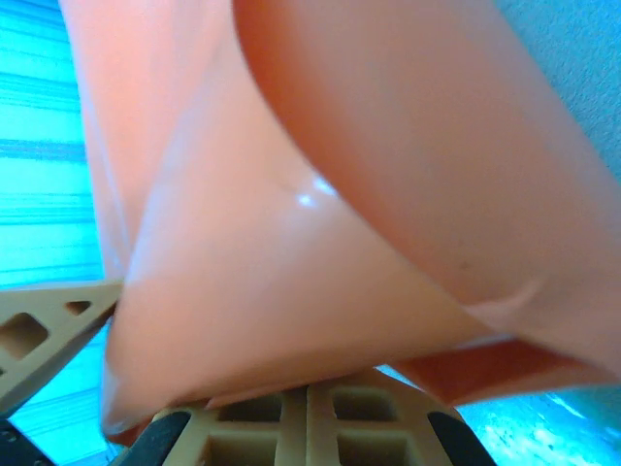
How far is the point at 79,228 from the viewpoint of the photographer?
0.644m

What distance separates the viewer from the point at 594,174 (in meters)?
0.080

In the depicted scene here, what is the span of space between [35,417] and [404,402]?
0.740 meters

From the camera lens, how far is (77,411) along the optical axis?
2.063 ft

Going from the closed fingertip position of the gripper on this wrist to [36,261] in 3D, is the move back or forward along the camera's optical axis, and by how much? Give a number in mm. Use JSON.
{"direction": "forward", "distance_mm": 514}

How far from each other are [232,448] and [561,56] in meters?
0.103

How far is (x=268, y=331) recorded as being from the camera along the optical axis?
0.210 feet

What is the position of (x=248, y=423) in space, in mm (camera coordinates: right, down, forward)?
(-10, 31, 61)

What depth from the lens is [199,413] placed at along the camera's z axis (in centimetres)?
6.4

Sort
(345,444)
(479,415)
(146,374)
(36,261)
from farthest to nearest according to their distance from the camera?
(36,261), (479,415), (146,374), (345,444)

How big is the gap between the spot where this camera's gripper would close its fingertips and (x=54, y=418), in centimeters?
71.2

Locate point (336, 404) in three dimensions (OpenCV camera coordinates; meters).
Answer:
(0.005, 0.033, 0.071)

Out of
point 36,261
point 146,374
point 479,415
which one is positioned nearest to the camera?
point 146,374

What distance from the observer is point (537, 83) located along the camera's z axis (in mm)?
87

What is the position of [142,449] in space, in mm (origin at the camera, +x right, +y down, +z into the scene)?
(-24, 32, 55)

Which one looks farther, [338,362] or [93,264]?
[93,264]

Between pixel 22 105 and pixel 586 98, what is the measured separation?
760 mm

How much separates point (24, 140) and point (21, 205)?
0.344 ft

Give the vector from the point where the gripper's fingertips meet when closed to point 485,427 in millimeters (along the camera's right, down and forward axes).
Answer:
(47, 19, 8)

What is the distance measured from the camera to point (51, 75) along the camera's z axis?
2.076 feet

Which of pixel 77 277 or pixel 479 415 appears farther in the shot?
pixel 77 277

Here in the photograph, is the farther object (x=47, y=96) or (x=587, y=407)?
(x=47, y=96)

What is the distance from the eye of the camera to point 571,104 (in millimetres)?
83

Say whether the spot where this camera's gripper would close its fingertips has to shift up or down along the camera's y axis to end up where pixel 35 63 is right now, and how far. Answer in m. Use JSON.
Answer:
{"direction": "up", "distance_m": 0.307}

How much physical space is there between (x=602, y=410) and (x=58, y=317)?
0.137 metres

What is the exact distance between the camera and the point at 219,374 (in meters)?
0.069
